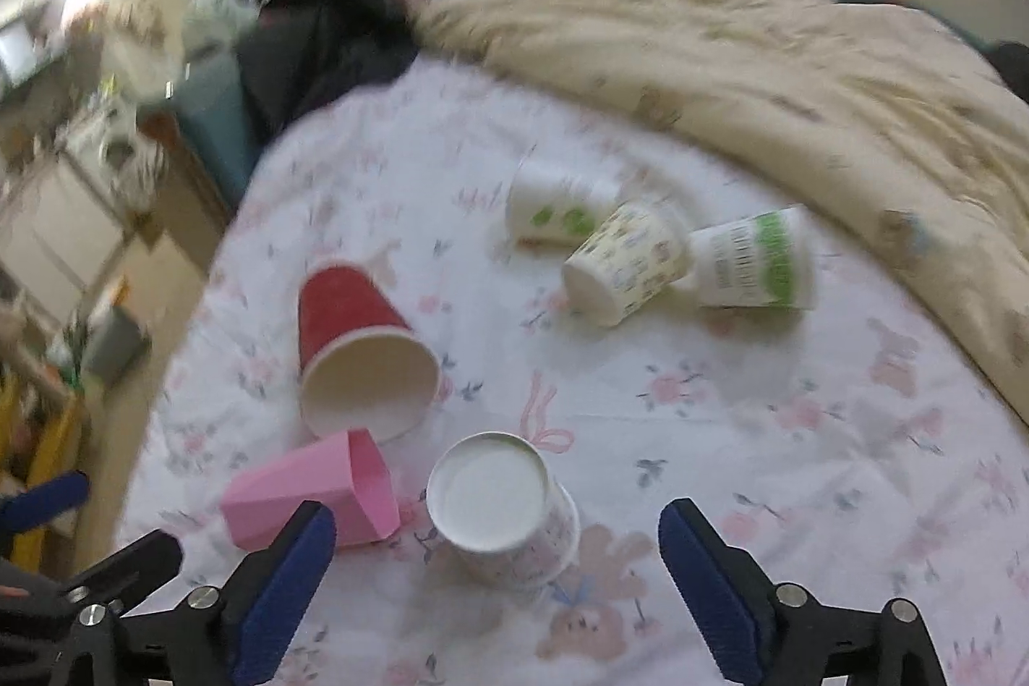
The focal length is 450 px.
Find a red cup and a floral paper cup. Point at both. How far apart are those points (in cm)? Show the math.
Red cup: at (359, 354), depth ≈ 23.3 cm
Floral paper cup: at (506, 518), depth ≈ 17.3 cm
Offset across the image ≈ 10.4 cm
Depth offset = 23.3 - 17.3 = 6.0 cm
Distance = sqrt(offset across the image^2 + depth offset^2) = sqrt(10.4^2 + 6.0^2) = 12.0 cm
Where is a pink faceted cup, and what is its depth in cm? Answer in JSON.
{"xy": [288, 483], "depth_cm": 21.6}
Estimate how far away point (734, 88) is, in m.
0.330
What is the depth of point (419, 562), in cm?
23.6
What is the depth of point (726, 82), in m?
0.335
